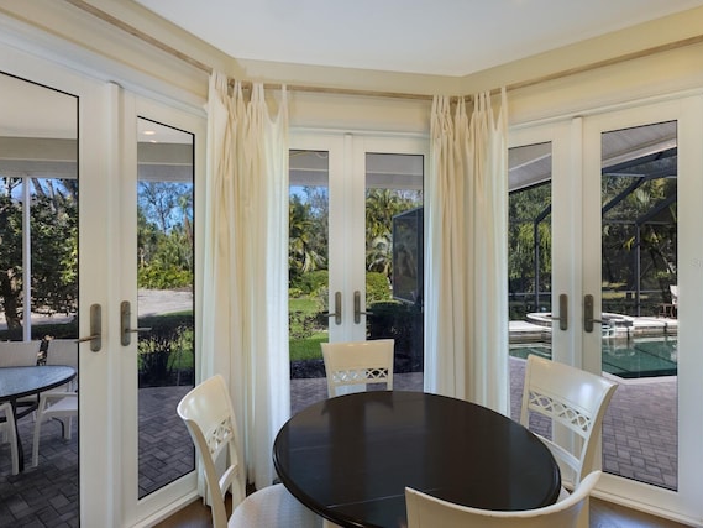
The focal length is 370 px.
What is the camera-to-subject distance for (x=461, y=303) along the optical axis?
2597 mm

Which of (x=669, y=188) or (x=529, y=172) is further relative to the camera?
(x=529, y=172)

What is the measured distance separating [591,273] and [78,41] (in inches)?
118

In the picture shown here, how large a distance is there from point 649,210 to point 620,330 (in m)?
0.74

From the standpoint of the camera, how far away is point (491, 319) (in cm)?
252

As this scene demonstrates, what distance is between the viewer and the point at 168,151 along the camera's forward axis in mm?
2147

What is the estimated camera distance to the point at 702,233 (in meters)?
2.03

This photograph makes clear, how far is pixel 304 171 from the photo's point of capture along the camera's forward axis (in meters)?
2.56

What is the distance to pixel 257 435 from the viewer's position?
7.56 ft

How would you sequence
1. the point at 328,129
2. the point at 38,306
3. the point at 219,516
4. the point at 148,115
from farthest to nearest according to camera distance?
1. the point at 328,129
2. the point at 148,115
3. the point at 38,306
4. the point at 219,516

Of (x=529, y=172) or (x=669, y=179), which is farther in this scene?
(x=529, y=172)

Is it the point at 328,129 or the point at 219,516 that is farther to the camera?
the point at 328,129

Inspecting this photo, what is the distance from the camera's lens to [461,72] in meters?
2.62

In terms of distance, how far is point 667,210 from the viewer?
7.10ft

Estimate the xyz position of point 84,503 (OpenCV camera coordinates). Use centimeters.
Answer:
(-130, 116, 176)

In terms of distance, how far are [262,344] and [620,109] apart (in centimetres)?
258

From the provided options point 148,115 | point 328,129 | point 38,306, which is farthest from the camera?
point 328,129

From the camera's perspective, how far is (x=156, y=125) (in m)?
2.06

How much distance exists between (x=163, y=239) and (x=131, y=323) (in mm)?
502

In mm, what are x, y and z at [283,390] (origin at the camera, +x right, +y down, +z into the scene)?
(-435, 799, 2338)

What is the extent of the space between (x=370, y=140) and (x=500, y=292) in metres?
1.38

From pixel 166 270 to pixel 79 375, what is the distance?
0.67 m

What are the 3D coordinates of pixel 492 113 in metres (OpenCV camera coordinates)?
(0.95, -1.02, 2.52)
